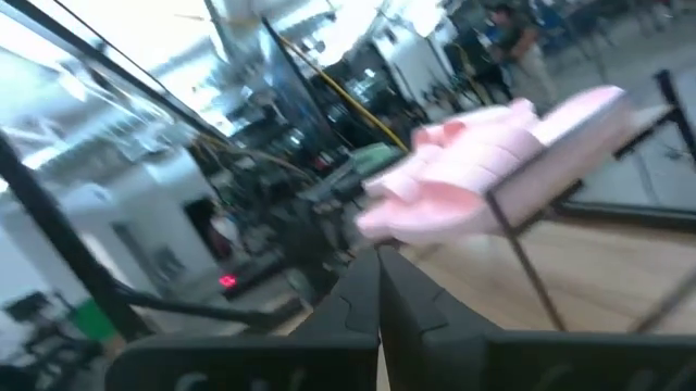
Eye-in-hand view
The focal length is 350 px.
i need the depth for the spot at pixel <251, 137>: Looking through the camera, the spot at pixel <251, 137> is about 4.90m away.
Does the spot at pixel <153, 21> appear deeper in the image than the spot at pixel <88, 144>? no
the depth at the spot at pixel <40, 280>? Relative to the camera, the spot at pixel <40, 280> sits at a depth of 4.70m.
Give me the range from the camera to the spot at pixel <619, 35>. The spot at pixel <619, 35> appears at a camera distance of 4.21m.
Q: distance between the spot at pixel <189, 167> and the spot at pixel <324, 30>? A straight line from the spot at pixel <189, 167> to the spot at pixel <324, 30> would be 2.63m long.
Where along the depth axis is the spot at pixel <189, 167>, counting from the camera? The depth of the spot at pixel <189, 167> is 4.82m.
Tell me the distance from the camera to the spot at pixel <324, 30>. The spot at pixel <324, 30> lies at roughly 4.75m from the camera.
